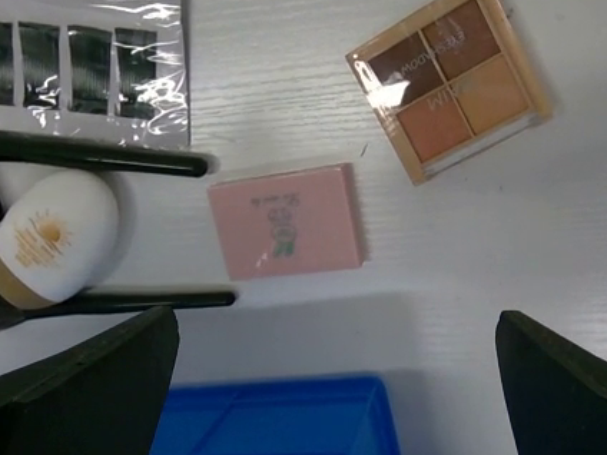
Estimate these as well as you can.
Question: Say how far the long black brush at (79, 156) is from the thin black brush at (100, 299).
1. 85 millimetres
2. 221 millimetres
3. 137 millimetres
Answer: 1.

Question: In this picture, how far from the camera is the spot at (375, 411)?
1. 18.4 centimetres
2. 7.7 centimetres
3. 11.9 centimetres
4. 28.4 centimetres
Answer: 4.

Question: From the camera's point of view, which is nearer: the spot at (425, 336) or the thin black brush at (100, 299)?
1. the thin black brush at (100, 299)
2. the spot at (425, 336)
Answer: 2.

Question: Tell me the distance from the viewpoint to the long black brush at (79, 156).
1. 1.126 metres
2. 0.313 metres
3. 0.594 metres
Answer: 2.

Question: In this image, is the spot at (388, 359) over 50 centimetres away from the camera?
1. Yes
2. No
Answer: 2.

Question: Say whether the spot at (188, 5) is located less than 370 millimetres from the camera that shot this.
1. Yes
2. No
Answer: 1.

